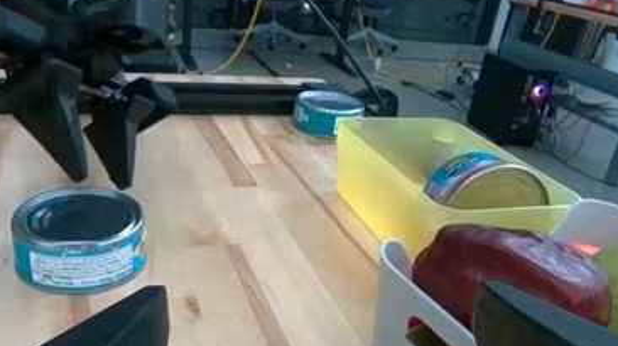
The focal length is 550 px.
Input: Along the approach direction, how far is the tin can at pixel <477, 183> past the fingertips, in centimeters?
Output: 27.0
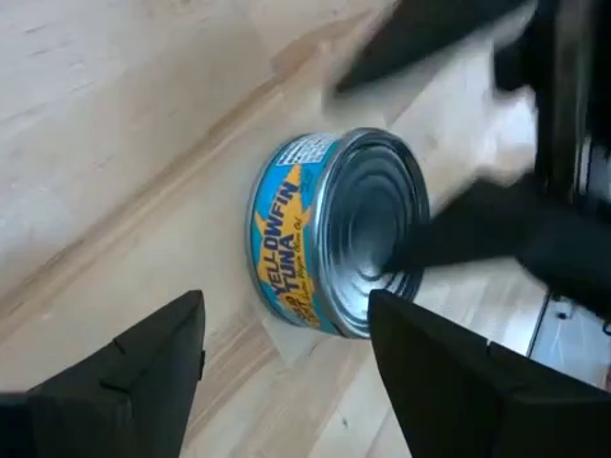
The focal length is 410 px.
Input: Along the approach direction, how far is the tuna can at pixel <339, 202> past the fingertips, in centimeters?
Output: 3.3
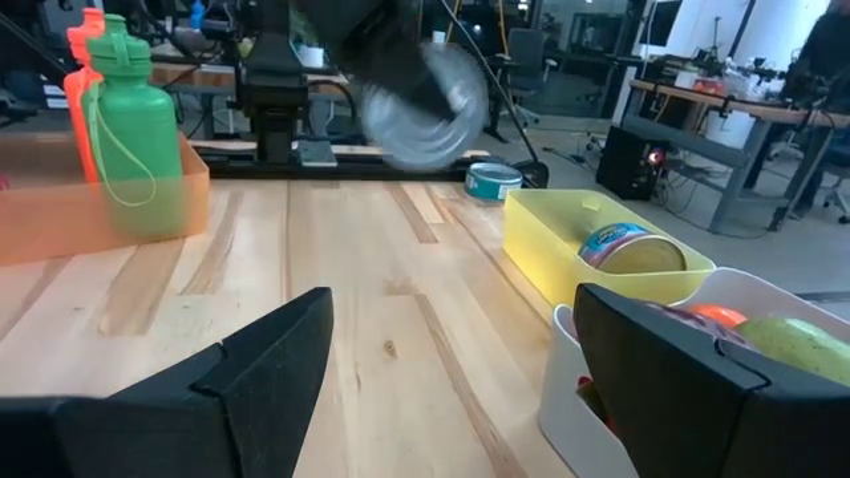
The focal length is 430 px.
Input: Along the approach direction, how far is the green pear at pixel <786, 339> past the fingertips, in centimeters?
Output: 9.0
